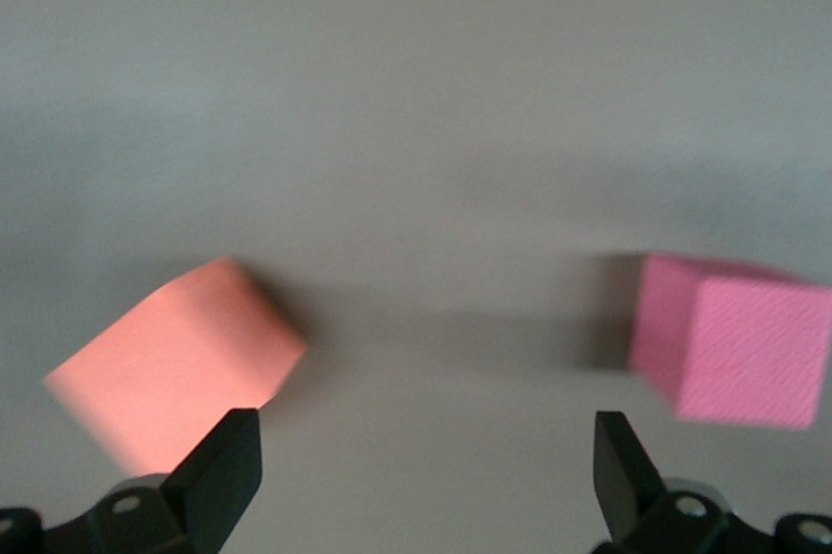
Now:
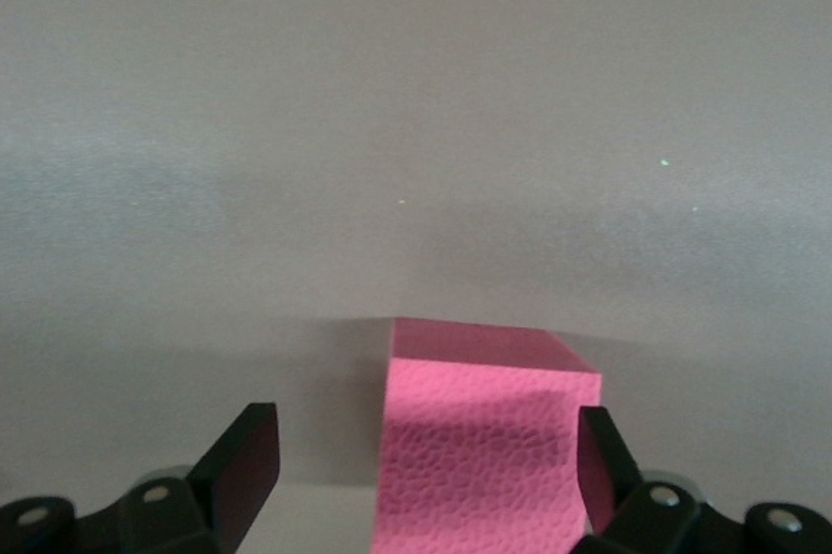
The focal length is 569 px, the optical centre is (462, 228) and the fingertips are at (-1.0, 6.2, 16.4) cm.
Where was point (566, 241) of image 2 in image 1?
[775, 197]
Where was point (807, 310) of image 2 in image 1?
out of view
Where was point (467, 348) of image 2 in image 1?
[731, 273]
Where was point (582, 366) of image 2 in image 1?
[822, 284]
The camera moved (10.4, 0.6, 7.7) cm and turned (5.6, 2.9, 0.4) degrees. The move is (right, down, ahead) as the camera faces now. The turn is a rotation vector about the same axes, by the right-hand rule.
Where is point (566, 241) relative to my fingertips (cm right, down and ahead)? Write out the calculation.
In image 1: (775, 197)
Lens distortion: small
Corrected for the turn = (775, 197) rotated by (-5.6, -2.9, -0.4) degrees = (738, 251)
Parallax in x = 738 − 566 = 172 px
Pixels from centre = 738 − 462 = 276 px
Depth = (focal length × move right − pixels from centre × move ahead) / parallax = (569 × 10.4 − 276 × 7.7) / 172 = (5917.6 − 2125.2) / 172 = 3792.4 / 172 = 22.0 cm
Right of the camera = (x − centre x) × depth / focal length = (566 − 462) × 22.0 / 569 = 4.0 cm
Down from the camera = (y − centre y) × depth / focal length = (241 − 228) × 22.0 / 569 = 0.5 cm
From the fingertips = (right, down, depth) − fingertips = (4.0, 0.5, 22.0) − (-1.0, 6.2, 16.4) = (5.0, -5.7, 5.6) cm
Between the fingers? no
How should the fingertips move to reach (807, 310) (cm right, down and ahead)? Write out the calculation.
In image 1: out of view, so can't triangulate
Estimated depth ≈ 22.4 cm
Right of the camera ≈ 13.8 cm
Down from the camera ≈ 3.3 cm
From the fingertips = (right, down, depth) − fingertips = (13.8, 3.3, 22.4) − (-1.0, 6.2, 16.4) = (14.8, -2.9, 6.0) cm
Between the fingers? no
